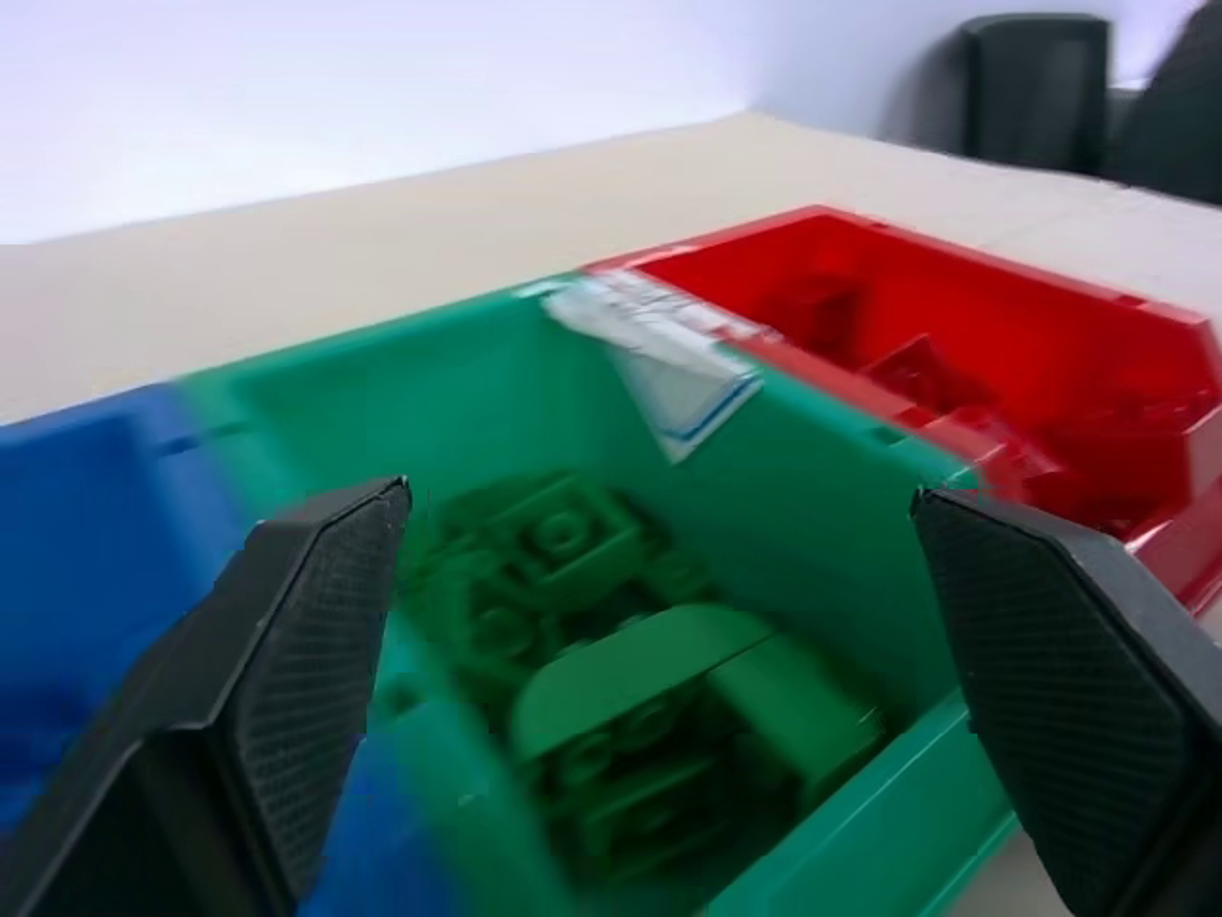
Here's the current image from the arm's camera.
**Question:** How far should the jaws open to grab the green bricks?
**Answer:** 5.0 centimetres

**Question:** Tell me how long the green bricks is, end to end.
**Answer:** 7.1 centimetres

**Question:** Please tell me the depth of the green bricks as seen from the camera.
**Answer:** 17.3 centimetres

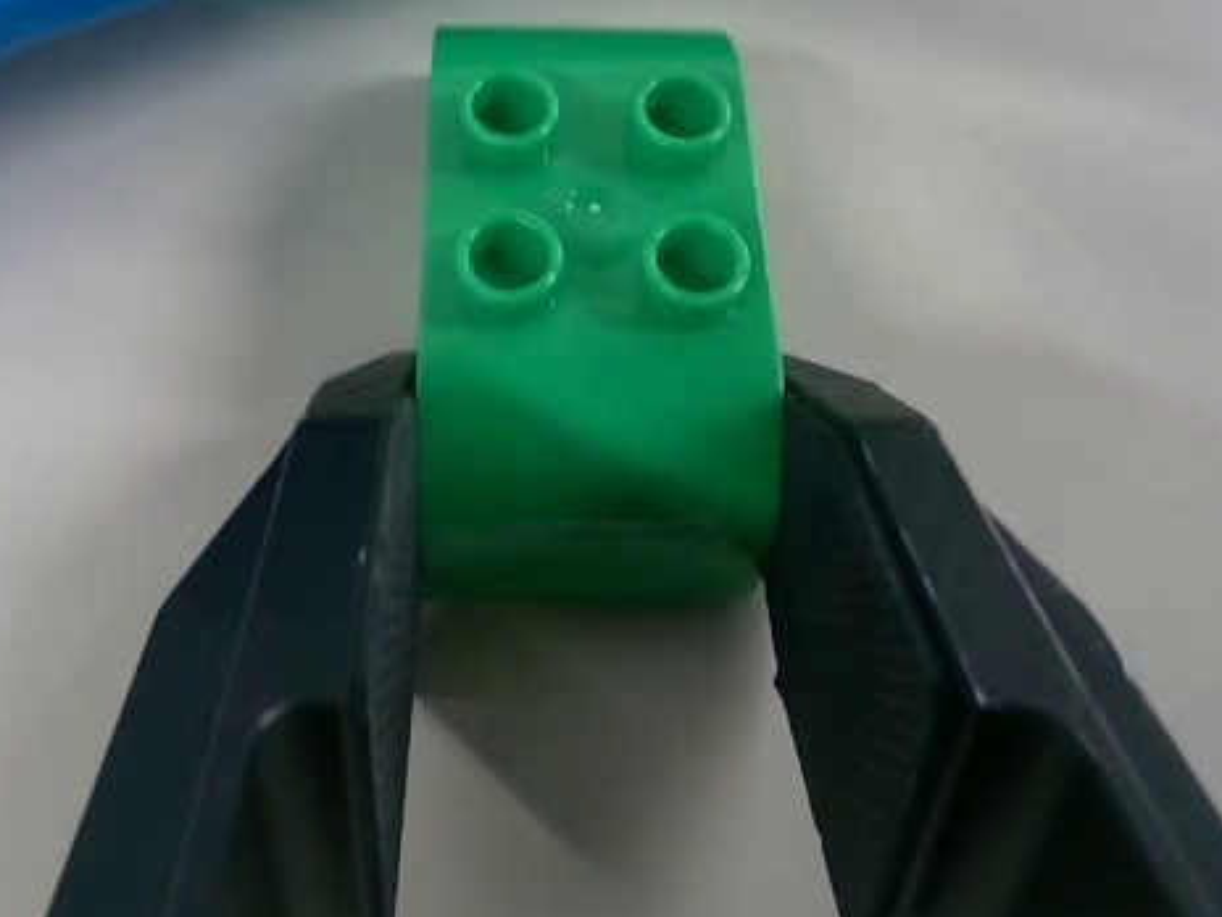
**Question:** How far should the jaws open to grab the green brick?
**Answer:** 3.0 centimetres

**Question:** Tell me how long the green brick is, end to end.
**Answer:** 5.7 centimetres

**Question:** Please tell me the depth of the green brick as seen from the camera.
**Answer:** 9.0 centimetres

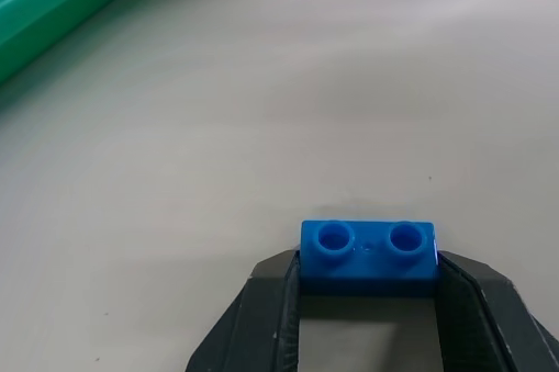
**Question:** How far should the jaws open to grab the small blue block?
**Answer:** 1.7 centimetres

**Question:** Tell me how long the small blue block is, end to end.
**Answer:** 3.2 centimetres

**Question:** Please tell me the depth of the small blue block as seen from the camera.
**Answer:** 9.8 centimetres

